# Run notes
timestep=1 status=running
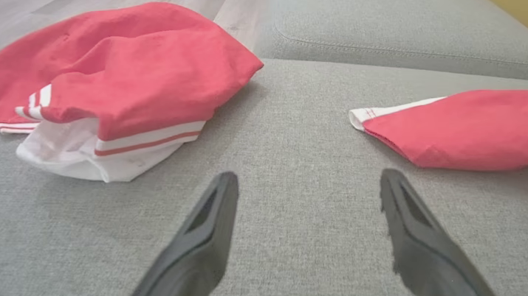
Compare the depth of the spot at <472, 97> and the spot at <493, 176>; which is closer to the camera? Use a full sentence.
Measured from the camera, the closer of the spot at <472, 97> and the spot at <493, 176> is the spot at <493, 176>.

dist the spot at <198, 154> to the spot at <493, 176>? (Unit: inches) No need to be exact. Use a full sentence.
As the crow flies, the spot at <198, 154> to the spot at <493, 176> is 8 inches.

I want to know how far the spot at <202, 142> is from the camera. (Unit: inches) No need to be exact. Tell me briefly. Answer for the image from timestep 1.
The depth of the spot at <202, 142> is 11 inches.

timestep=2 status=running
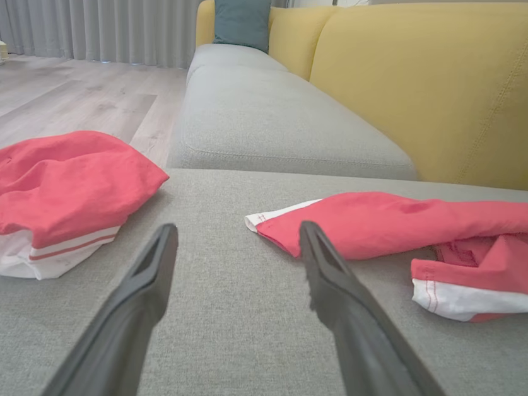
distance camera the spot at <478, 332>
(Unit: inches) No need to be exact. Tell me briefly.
The spot at <478, 332> sits 10 inches from the camera.

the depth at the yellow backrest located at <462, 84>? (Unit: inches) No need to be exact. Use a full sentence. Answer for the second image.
The camera is separated from the yellow backrest located at <462, 84> by 27 inches.

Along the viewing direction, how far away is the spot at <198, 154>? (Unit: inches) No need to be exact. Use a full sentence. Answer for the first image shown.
The distance from the camera to the spot at <198, 154> is 10 inches.

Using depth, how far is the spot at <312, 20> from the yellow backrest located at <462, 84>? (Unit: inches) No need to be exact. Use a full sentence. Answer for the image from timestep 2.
A string stretched from the spot at <312, 20> to the yellow backrest located at <462, 84> would measure 48 inches.

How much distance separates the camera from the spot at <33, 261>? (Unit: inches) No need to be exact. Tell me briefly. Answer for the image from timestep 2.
The spot at <33, 261> sits 8 inches from the camera.

